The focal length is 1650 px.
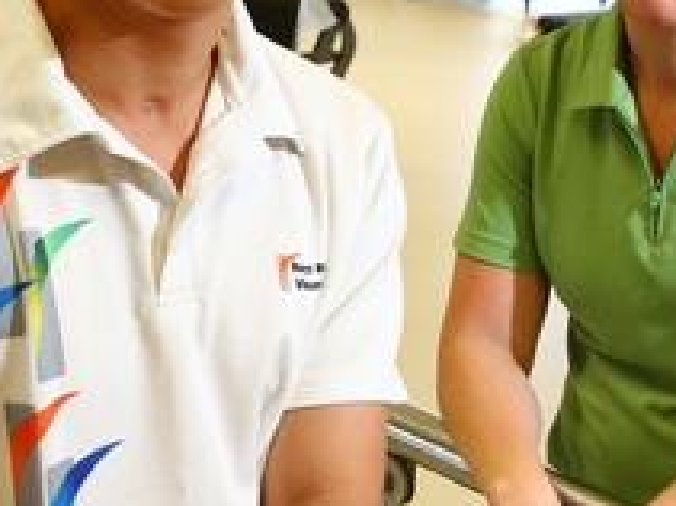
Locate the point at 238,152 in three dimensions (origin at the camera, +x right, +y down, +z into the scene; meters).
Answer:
(-0.07, -0.07, 1.14)

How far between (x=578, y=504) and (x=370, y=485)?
0.77 ft

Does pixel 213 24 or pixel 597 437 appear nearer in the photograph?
pixel 213 24

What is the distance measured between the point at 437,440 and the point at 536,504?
0.41 feet

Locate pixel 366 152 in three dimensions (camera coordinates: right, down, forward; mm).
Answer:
(22, -77, 1249)

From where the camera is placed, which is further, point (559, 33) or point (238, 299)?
point (559, 33)

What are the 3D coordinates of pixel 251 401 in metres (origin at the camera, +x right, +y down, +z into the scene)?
(-0.06, 0.10, 1.15)

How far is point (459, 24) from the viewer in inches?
396

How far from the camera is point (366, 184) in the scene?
1.24m

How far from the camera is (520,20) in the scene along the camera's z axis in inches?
404

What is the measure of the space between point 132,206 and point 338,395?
224mm

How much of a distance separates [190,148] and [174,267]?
10 centimetres

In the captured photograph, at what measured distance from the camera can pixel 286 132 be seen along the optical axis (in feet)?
3.87

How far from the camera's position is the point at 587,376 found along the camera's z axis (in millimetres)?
1657

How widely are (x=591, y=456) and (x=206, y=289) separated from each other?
2.19ft

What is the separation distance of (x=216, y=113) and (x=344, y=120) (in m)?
0.13

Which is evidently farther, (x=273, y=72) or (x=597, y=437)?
(x=597, y=437)

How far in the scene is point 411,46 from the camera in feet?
30.0

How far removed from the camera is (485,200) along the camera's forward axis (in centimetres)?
167

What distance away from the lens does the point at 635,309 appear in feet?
5.06

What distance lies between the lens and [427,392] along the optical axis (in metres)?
4.19
